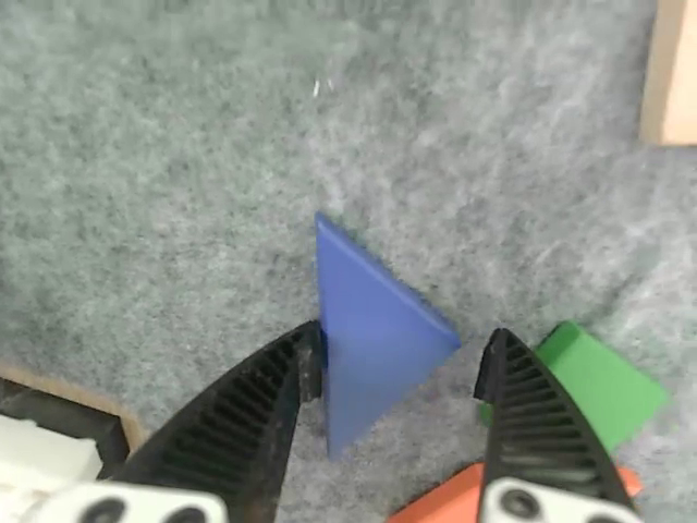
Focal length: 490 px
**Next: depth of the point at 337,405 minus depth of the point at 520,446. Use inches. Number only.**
1.5

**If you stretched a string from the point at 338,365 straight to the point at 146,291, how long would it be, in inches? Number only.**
1.9

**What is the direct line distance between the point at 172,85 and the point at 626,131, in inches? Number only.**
3.8

